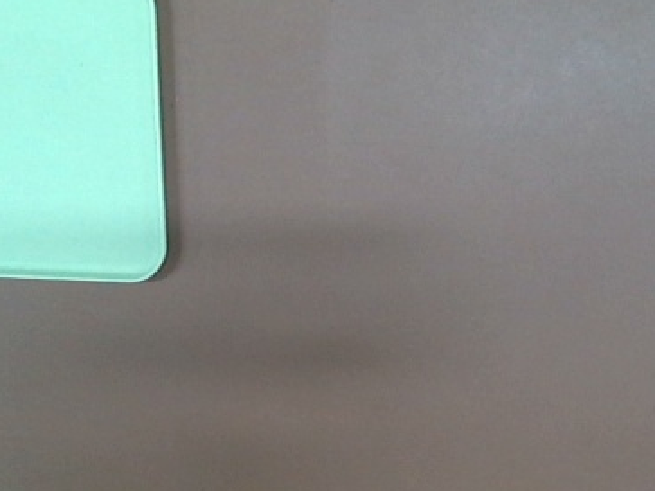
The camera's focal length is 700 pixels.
From the camera, how far is point (589, 436)?
Answer:
0.610 m
How much is the distance from point (177, 477) to point (589, 436)?
Answer:
0.397 m
So is point (182, 189) further from the camera than 2 m, would you say?
Answer:
No
does point (177, 477) exceed 2 m in distance from the camera
Answer:
No
Say how far point (281, 312) is from point (628, 92).
Answer:
0.354 m
